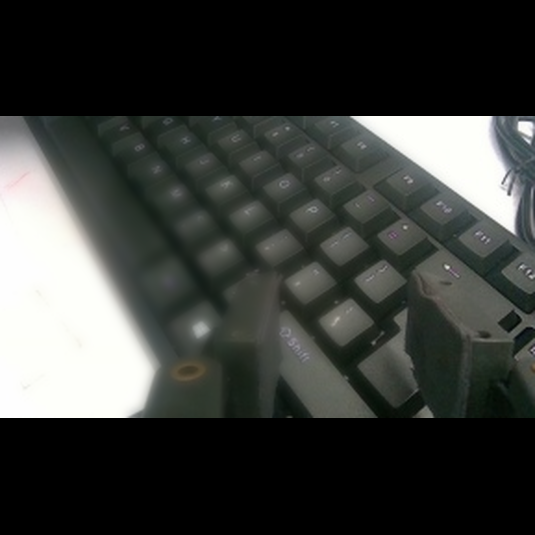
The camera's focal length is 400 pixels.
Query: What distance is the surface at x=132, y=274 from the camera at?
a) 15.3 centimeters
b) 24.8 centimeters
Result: a
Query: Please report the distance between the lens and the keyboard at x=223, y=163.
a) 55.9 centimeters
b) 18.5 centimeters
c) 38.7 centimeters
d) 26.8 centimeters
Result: b
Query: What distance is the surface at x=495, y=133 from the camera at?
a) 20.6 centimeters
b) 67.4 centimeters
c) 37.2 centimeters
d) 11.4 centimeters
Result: a
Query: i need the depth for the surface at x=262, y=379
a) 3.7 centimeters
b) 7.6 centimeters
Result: b
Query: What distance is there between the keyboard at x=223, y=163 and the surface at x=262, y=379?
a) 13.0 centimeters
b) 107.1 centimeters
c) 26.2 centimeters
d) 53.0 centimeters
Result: a
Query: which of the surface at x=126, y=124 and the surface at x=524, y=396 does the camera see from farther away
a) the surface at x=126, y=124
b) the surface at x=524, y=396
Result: a
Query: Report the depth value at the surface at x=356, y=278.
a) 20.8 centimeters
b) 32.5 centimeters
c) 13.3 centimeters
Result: c
